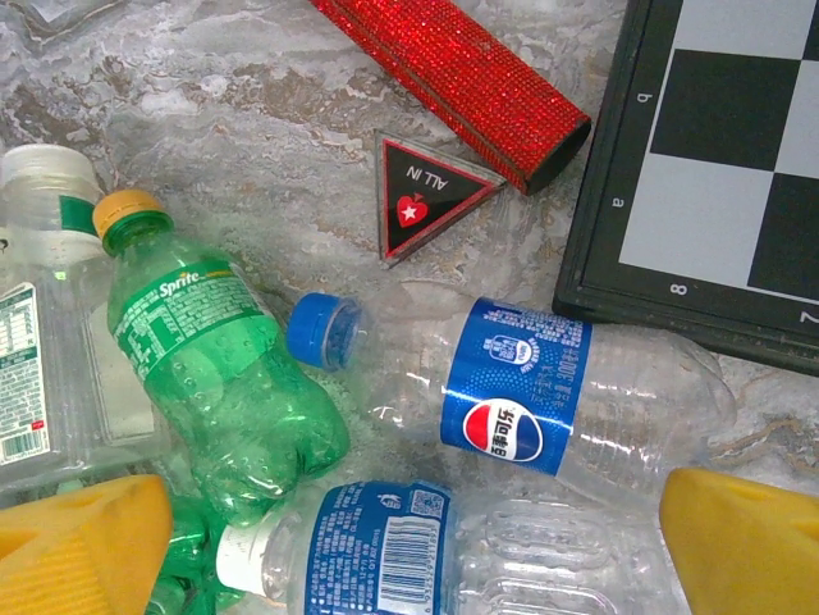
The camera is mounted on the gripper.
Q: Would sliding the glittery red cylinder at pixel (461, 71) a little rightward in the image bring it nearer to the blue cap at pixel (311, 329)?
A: No
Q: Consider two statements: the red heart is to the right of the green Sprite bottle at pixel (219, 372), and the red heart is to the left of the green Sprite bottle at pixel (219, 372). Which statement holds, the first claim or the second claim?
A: The first claim
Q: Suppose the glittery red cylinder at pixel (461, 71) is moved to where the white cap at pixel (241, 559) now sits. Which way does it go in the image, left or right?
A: Left
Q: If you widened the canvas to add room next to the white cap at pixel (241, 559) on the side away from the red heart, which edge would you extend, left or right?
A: Left
